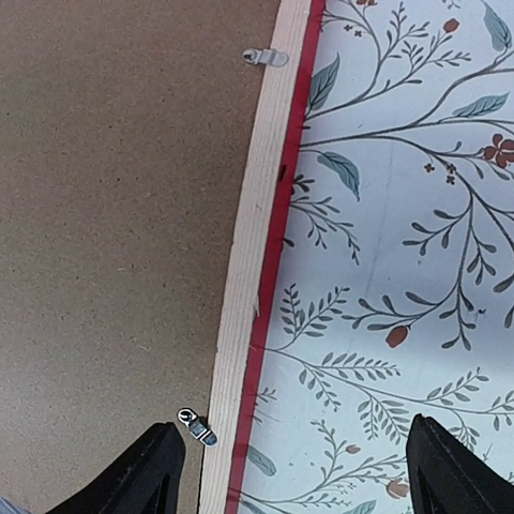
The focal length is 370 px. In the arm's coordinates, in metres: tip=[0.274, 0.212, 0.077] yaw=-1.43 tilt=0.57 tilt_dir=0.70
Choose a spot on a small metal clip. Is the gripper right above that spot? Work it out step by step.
Small metal clip: pixel (186, 417)
Going straight down, the gripper lands at: (342, 374)
Offset right in the picture ≈ -0.071 m
Offset up in the picture ≈ -0.023 m
Picture right, in the arm's axes = (cos(yaw), sin(yaw)) = (cos(-1.43), sin(-1.43)) = (0.140, -0.990)
Picture up, in the arm's axes = (-sin(yaw), cos(yaw)) = (0.990, 0.140)
Move = offset right × picture right + offset up × picture up = -0.071 × (0.140, -0.990) + (-0.023) × (0.990, 0.140) = (-0.033, 0.067) m
New position = tip + move = (0.274, 0.212) + (-0.033, 0.067) = (0.241, 0.279) m
Distance to move = √((-0.033)² + 0.067²) = 0.075 m
Lined up (within 0.02 m)? 0.075 ≥ 0.02, so no
